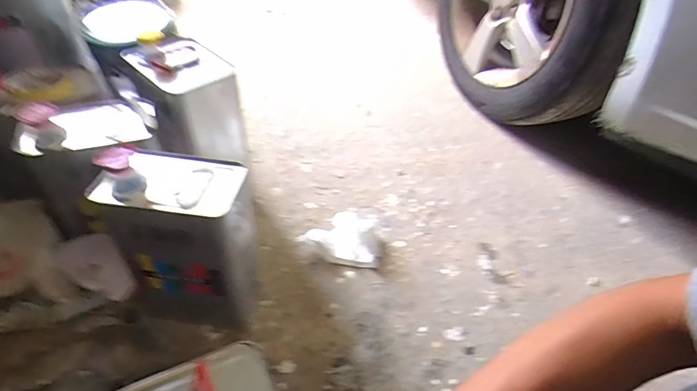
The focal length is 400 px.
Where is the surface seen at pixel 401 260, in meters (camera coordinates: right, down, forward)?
(0.100, 0.124, 0.766)

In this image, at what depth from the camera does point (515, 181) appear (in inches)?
37.53

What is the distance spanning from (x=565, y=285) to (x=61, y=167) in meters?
0.843

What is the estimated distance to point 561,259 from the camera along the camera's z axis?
2.607ft

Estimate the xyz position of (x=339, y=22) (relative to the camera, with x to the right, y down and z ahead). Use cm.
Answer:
(-3.1, -60.9, 142.0)

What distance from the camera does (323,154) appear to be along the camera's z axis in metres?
0.969

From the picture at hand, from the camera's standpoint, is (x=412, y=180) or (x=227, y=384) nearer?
(x=227, y=384)

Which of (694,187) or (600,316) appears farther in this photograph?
(694,187)

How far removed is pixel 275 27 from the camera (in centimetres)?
151.2

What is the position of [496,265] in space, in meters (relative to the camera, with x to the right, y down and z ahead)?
(0.282, 0.134, 0.771)

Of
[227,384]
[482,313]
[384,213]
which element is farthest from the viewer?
[384,213]

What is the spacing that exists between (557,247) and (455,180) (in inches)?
10.04

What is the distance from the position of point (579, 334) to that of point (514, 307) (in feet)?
1.409

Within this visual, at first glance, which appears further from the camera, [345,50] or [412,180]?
[345,50]

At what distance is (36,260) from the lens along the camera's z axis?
1.902ft

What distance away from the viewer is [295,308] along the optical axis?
0.670 m

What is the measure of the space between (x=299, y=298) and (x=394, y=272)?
0.181 m

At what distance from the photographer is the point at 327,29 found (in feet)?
4.742

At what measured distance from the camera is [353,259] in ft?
2.437

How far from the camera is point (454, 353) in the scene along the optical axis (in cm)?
63.7

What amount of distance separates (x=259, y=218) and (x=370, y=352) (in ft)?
1.060

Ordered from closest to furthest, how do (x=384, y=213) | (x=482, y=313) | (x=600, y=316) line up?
(x=600, y=316), (x=482, y=313), (x=384, y=213)

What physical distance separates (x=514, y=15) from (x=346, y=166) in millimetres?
542
